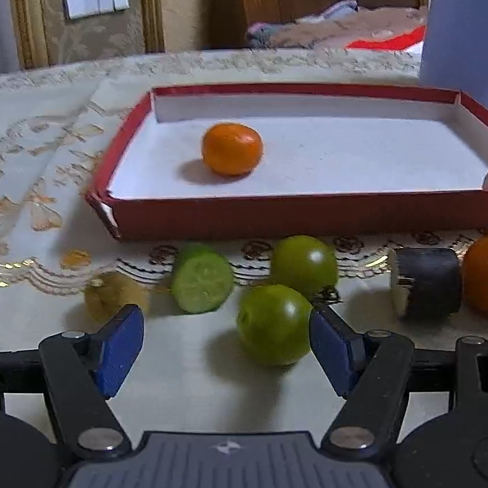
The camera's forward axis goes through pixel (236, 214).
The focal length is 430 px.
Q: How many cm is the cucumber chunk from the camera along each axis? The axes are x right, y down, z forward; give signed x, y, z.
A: (-1.1, 3.2, 19.6)
